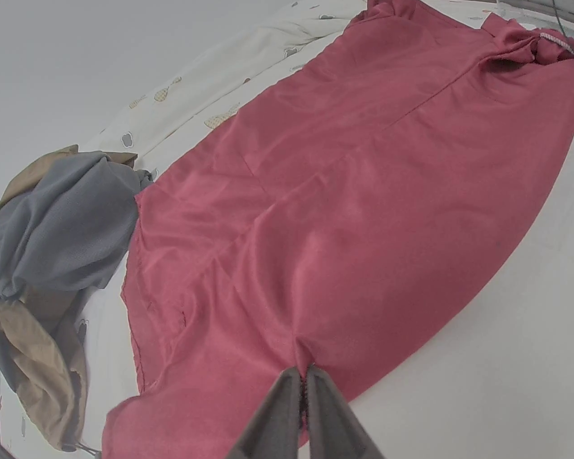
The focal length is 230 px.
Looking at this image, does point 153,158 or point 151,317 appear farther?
point 153,158

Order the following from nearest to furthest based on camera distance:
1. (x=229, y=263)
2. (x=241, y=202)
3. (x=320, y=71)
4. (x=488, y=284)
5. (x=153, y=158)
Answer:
(x=488, y=284) → (x=229, y=263) → (x=241, y=202) → (x=320, y=71) → (x=153, y=158)

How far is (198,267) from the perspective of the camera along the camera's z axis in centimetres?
17.0

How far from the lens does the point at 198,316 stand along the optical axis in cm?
13.8

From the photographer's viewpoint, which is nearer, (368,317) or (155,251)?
(368,317)

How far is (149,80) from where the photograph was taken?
2.467 ft

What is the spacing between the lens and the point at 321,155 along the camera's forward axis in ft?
0.629

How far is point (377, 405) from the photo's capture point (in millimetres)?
81

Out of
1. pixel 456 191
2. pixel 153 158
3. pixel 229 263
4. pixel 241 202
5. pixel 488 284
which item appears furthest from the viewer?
pixel 153 158

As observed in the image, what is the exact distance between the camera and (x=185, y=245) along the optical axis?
192mm

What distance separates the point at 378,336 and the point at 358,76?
0.278 meters

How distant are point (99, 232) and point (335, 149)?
10.92 inches

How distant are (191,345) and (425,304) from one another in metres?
0.134

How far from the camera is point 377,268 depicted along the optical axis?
0.366ft

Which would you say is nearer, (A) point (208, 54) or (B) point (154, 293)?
(B) point (154, 293)

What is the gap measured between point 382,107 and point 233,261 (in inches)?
7.38

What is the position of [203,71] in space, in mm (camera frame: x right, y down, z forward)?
(-199, -374, 481)

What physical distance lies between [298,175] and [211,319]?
0.125m

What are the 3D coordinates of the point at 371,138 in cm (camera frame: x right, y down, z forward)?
(6.9, -7.7, 18.0)

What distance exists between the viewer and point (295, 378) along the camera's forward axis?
0.245ft

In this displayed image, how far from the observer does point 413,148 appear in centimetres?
14.9

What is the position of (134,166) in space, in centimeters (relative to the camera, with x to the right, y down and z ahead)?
(-33.8, -14.4, 46.1)

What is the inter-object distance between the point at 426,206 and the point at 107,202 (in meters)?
0.335
